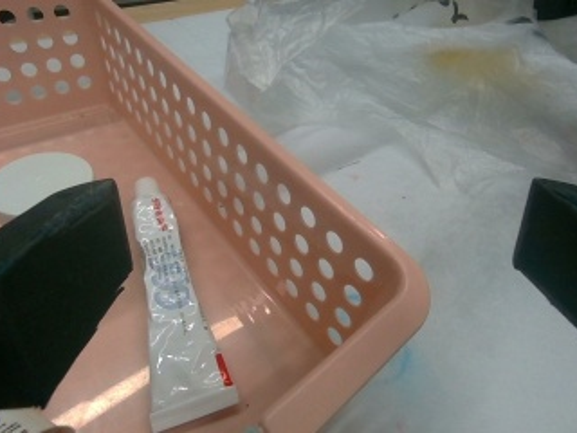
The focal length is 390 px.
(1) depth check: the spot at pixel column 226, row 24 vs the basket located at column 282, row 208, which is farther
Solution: The spot at pixel column 226, row 24
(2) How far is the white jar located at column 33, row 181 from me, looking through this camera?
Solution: 0.168 m
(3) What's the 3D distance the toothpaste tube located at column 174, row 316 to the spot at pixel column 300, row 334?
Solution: 0.059 m
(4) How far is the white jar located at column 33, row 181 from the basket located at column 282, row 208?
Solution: 0.106 m
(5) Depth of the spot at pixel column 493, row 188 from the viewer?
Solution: 0.279 m
